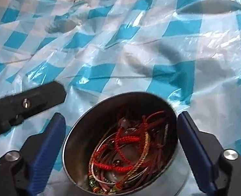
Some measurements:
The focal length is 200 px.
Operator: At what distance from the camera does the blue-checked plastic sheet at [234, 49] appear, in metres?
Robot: roughly 0.205 m
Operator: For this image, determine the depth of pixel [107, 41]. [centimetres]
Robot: roughly 35.3 cm
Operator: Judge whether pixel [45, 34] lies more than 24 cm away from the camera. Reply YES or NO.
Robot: YES
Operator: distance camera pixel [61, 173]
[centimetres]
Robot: roughly 19.4 cm
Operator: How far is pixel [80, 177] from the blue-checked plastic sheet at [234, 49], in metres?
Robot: roughly 0.213 m
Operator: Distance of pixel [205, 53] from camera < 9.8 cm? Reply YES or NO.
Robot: NO
